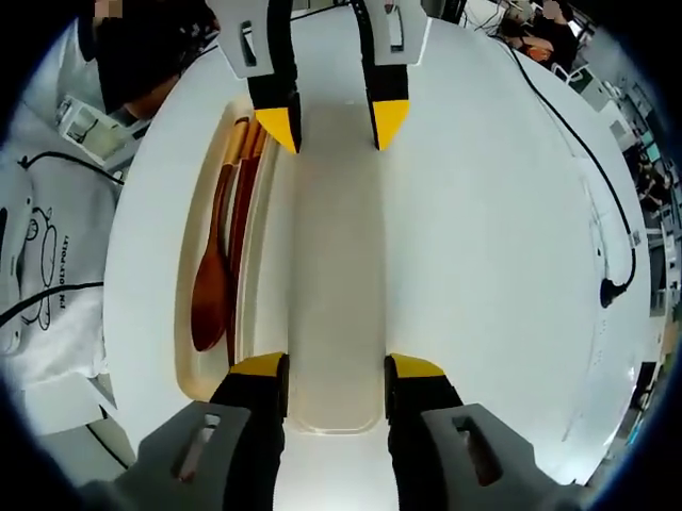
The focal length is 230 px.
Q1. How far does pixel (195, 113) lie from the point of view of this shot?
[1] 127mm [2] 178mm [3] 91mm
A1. [2]

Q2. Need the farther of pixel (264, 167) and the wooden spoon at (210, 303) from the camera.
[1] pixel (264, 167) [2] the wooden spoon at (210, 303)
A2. [1]

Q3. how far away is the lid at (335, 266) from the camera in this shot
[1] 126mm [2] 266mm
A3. [1]

